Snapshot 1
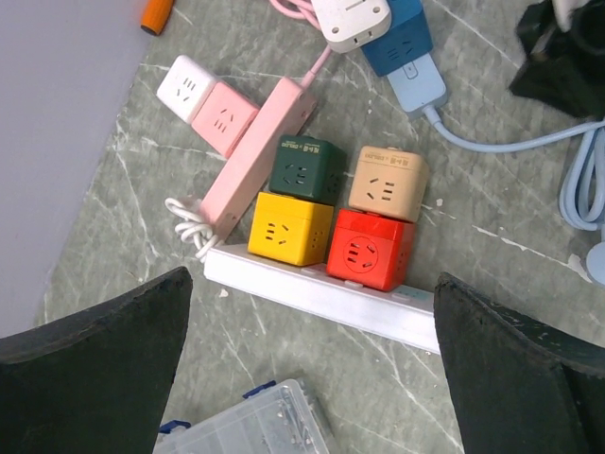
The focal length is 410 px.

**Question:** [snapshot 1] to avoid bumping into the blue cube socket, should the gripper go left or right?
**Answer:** left

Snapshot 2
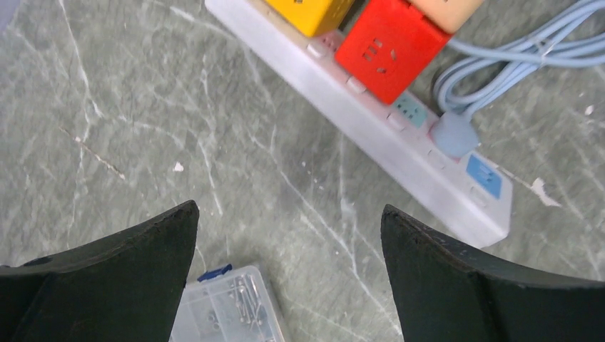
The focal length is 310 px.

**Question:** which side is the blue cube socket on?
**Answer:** right

